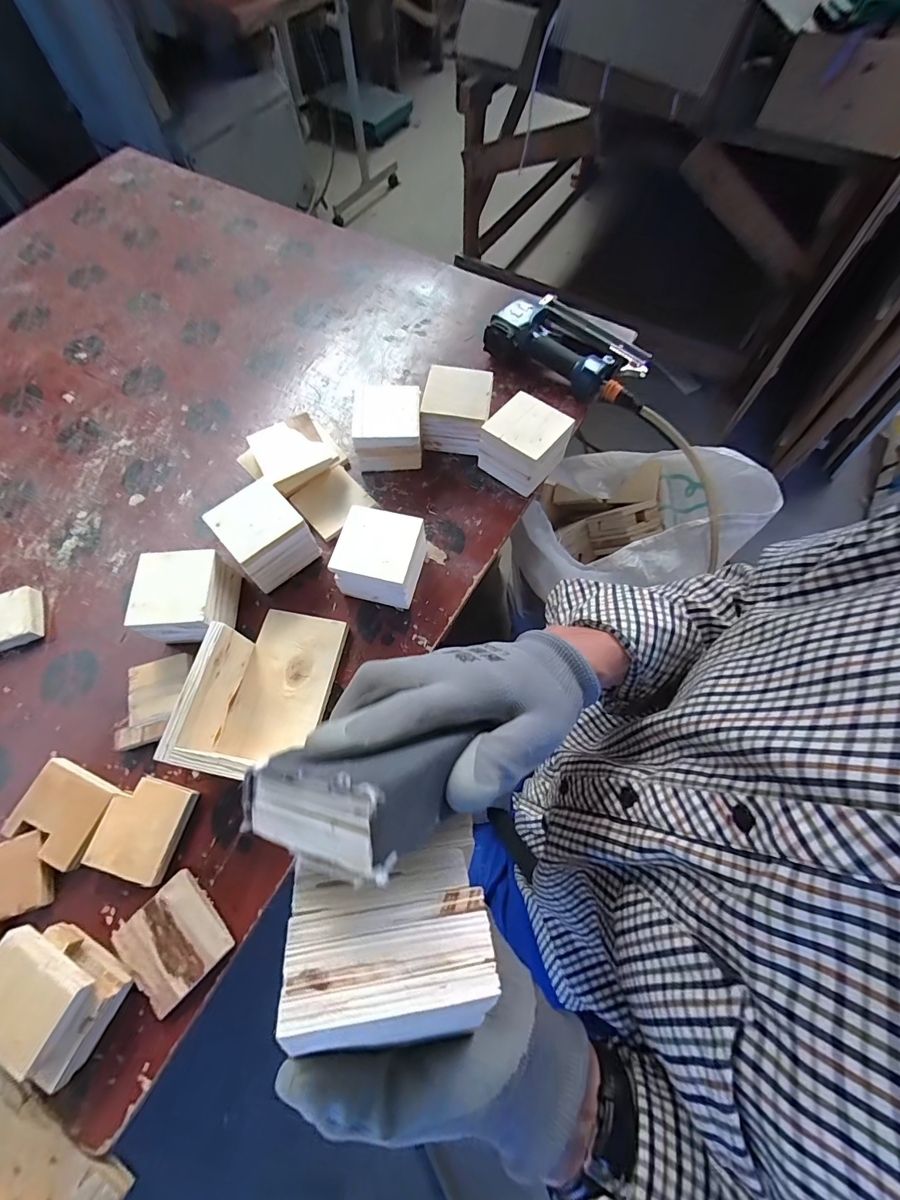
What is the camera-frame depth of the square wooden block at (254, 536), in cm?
56.5
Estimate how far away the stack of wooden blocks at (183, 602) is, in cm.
53.5
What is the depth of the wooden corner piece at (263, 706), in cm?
48.7
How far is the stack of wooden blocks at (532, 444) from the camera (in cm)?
62.2
